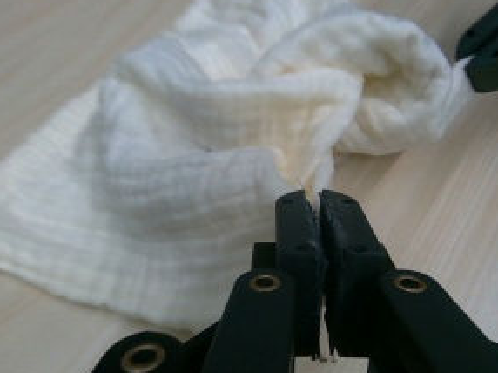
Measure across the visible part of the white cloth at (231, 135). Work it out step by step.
Actual size ≈ 16.6 cm
Edge pixels: (46, 288), (380, 14)
Size in pixels = √((380 - 46)² + (288 - 14)²) = 432 px
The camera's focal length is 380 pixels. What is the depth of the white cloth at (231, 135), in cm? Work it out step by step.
Distance from the camera = focal length × actual size / size in pixels = 380 × 16.6 / 432 = 14.6 cm
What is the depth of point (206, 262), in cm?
13.8
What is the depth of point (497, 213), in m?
0.171
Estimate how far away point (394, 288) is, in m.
0.071
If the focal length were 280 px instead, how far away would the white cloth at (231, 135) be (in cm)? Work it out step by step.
Distance from the camera = focal length × actual size / size in pixels = 280 × 16.6 / 432 = 10.8 cm
